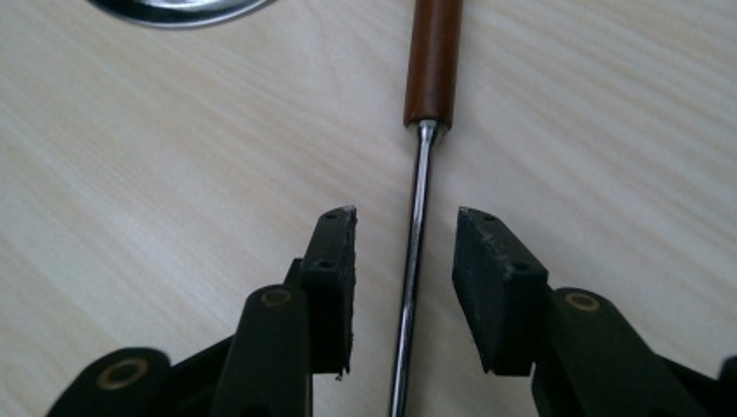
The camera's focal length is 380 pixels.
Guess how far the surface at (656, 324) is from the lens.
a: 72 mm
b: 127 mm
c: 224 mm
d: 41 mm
b

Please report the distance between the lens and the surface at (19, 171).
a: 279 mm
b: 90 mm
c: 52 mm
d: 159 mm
d

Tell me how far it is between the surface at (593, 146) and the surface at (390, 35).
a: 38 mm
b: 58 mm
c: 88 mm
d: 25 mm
c

